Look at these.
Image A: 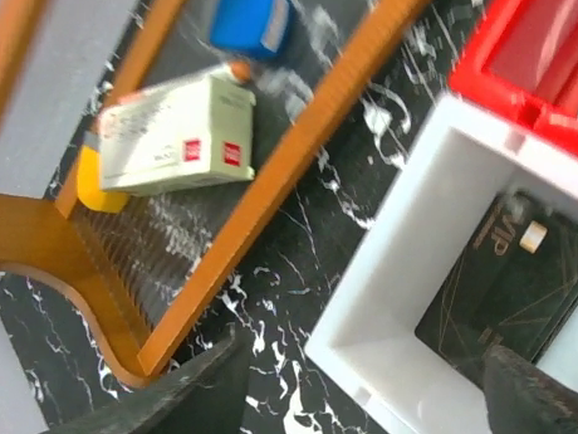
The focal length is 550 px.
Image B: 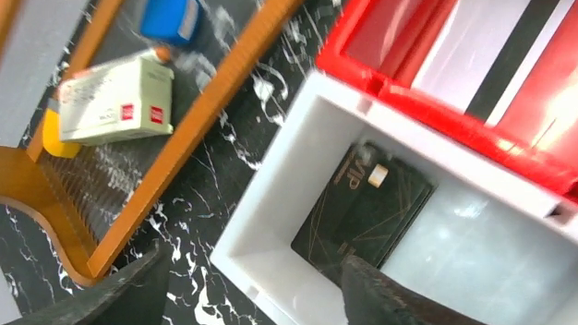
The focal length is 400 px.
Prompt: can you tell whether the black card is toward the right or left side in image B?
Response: Right.

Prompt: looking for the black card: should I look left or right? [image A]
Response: Right.

